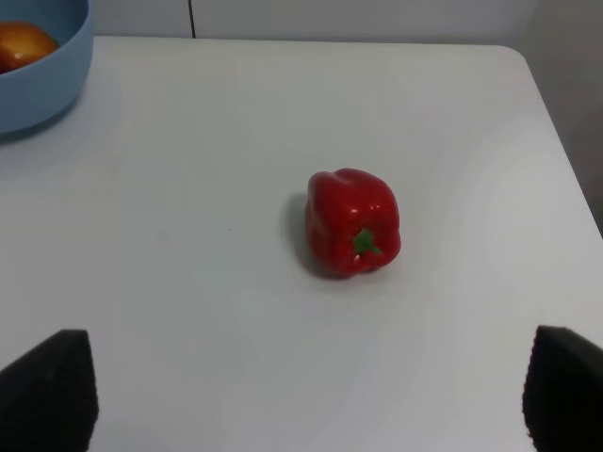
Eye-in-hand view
**Question:** The table at column 188, row 188 and the red pepper at column 353, row 222: which one is nearer to the camera?
**Answer:** the red pepper

**Question:** How far would I have to move to get from the table at column 188, row 188 to the red pepper at column 353, row 222 in a straight line?
**Answer:** 169 mm

**Question:** Distance of the spot at column 368, row 134 from camera < 350 mm? Return a boolean.
**Answer:** false

**Question:** Depth to the spot at column 101, row 379, please.
**Answer:** 394 mm

**Question:** Is the spot at column 493, row 280 located more distant from the camera compared to the spot at column 115, row 47? Return a boolean.
**Answer:** false

**Question:** camera distance: the spot at column 584, row 332 less than the spot at column 570, row 202? Return a boolean.
**Answer:** true

**Question:** What's the z-distance of the spot at column 122, row 390 from the camera?
**Answer:** 392 mm

